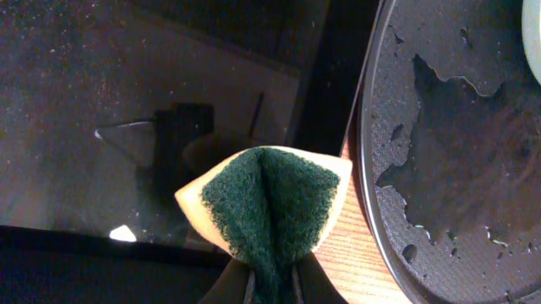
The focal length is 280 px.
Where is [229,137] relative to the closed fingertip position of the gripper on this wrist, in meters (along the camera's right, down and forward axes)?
(-0.024, -0.043, 0.062)

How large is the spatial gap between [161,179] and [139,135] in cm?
2.6

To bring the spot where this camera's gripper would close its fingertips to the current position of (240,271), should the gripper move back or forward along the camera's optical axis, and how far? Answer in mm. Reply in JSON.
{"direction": "back", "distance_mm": 19}

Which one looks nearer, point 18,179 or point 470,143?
point 18,179

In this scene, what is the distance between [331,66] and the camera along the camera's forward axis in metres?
0.156

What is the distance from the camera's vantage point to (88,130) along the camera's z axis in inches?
5.38

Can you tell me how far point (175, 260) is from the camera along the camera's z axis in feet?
0.512

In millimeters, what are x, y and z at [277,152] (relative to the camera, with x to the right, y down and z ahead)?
(2, 0, 88)

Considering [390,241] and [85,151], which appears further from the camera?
[390,241]

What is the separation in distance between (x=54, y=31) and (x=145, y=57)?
4.0cm

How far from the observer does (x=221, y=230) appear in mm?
76

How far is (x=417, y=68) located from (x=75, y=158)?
21.5 cm

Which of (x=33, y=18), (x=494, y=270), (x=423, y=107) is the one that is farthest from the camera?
(x=494, y=270)

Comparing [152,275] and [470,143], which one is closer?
[152,275]

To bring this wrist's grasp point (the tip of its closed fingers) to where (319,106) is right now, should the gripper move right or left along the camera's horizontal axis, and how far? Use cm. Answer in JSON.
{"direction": "right", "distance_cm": 2.8}

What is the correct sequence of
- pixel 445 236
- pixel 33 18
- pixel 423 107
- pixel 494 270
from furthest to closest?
pixel 494 270
pixel 445 236
pixel 423 107
pixel 33 18

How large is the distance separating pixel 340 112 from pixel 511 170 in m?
0.192

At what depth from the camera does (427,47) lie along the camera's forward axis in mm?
190

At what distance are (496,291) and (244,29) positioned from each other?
300 millimetres

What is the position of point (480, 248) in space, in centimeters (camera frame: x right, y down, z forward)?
(17.5, 8.1, 22.8)

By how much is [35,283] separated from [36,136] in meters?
0.067

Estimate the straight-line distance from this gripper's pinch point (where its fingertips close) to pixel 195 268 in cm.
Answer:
8.5

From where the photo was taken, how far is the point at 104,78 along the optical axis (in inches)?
5.36

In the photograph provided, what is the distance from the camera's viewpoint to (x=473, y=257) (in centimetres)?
22.7

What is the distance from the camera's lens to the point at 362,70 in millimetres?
130

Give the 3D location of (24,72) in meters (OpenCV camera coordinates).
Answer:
(-0.116, -0.038, 0.127)

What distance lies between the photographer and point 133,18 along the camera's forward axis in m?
0.137
